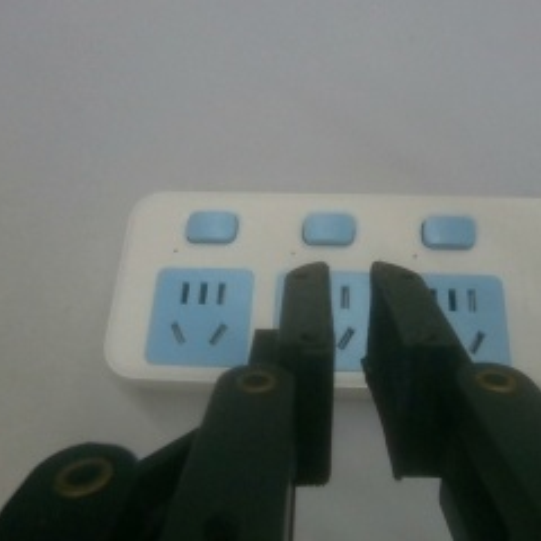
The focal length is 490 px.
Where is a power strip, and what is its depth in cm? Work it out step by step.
Position in the image: (501, 253)
Endpoints: (358, 391), (361, 195)
Apparent size = √((361 - 358)² + (391 - 195)²) = 196 px
True size ≈ 7.0 cm
Distance from the camera = focal length × true size / apparent size = 490 × 7.0 / 196 = 17.5 cm
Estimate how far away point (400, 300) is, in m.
0.088
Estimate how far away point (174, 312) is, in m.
0.167
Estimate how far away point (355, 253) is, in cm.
17.2
